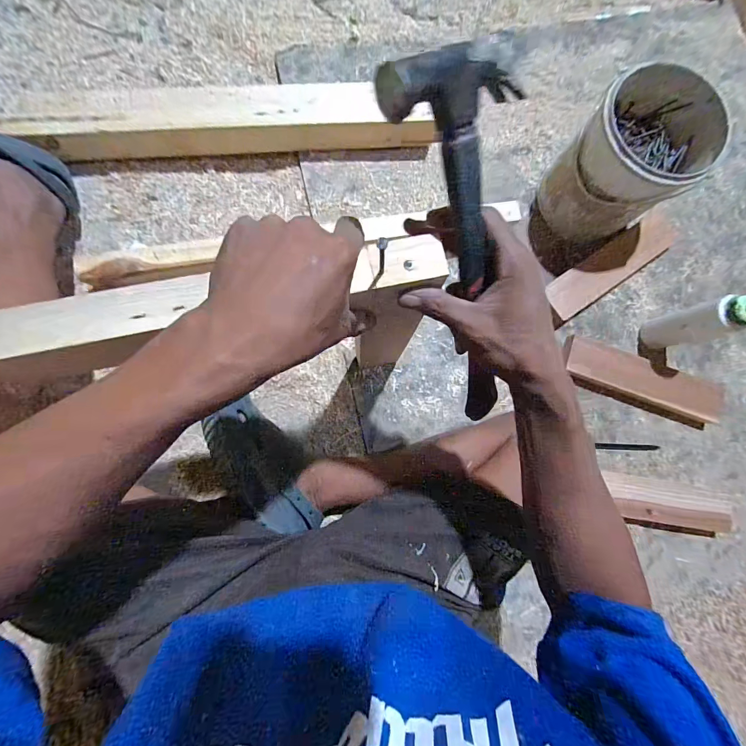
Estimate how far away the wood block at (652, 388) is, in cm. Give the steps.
Edge pixels: (563, 353), (722, 411)
True size across the line of sight ≈ 30.1 cm
Size in pixels = √((722 − 563)² + (411 − 353)²) = 169 px
Focal length ≈ 350 px
Distance = focal length × true size ÷ size in pixels = 350 × 30.1 ÷ 169 = 62.3 cm
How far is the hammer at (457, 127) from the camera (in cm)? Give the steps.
Edge pixels: (386, 60), (487, 413)
True size across the line of sight ≈ 29.0 cm
Size in pixels = √((487 − 386)² + (413 − 60)²) = 367 px
Distance = focal length × true size ÷ size in pixels = 350 × 29.0 ÷ 367 = 27.7 cm
